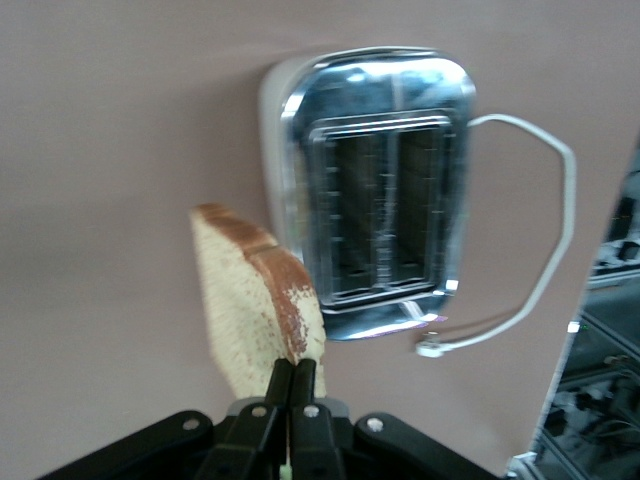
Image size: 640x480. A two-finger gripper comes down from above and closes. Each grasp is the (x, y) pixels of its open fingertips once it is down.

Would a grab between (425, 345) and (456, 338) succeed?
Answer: No

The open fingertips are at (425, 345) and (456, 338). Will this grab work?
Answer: No

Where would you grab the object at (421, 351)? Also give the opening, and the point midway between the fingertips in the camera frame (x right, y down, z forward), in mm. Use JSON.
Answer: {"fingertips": [[439, 329], [443, 354]], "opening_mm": 57, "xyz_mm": [198, 167, 643]}

